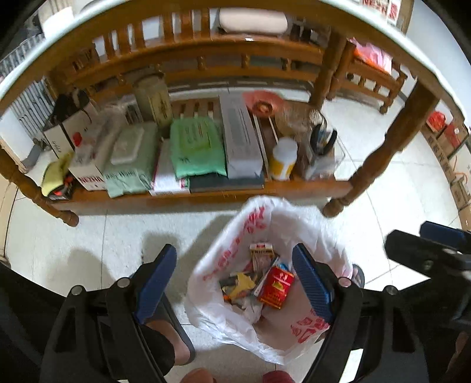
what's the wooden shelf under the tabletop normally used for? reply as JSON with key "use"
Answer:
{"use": "storing things"}
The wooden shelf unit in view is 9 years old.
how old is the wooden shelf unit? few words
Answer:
9 years
Does the white pill bottle near (284, 159) measure less than 2 cm from side to side? True or false?
Answer:
False.
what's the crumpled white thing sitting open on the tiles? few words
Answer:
a plastic bag
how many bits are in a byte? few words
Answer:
eight bits
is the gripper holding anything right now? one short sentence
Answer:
No, its jaws are open and it isn't holding anything.
